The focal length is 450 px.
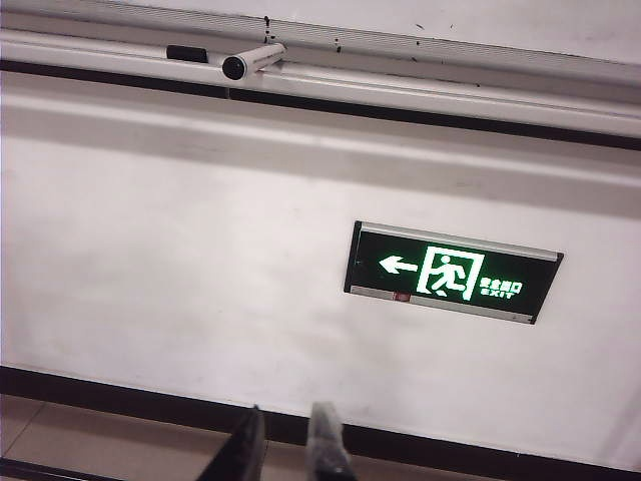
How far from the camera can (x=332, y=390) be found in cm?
106.5

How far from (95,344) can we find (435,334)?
789 mm

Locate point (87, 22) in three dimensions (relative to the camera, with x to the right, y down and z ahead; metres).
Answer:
(-0.219, -0.199, 0.419)

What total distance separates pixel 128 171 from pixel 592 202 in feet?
2.624

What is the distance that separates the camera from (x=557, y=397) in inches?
38.40

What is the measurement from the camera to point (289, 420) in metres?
1.141

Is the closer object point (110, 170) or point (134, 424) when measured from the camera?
point (110, 170)

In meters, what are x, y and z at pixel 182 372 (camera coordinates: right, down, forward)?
(-0.346, 0.321, 1.102)

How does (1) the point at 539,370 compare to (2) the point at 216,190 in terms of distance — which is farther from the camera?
(1) the point at 539,370

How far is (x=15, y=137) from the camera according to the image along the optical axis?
822mm

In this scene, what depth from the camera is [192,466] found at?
1.119 m

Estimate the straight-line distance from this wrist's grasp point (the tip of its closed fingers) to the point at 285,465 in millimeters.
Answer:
1180

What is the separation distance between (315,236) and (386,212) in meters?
0.140

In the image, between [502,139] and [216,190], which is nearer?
[502,139]

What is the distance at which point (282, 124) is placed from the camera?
747 mm

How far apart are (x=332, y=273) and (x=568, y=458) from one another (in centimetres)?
74.0

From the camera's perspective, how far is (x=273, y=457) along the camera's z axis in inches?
45.72

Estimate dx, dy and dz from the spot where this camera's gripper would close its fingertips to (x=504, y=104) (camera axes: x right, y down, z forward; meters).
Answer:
(0.144, -0.139, 0.252)

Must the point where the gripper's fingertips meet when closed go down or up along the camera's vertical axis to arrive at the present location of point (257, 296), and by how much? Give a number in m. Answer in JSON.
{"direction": "down", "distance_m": 0.082}

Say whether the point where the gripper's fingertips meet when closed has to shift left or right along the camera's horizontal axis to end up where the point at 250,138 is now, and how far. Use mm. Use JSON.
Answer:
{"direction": "left", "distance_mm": 118}

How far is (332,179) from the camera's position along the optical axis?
78.9 cm

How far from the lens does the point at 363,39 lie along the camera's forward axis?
39.6 centimetres

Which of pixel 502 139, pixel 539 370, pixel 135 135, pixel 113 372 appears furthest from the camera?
pixel 113 372

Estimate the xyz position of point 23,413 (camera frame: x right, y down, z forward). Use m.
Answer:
(-0.787, 0.453, 1.184)

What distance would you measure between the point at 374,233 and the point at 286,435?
0.645 metres

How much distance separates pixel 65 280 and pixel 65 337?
183 mm

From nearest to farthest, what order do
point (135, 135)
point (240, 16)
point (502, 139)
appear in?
point (240, 16) → point (502, 139) → point (135, 135)
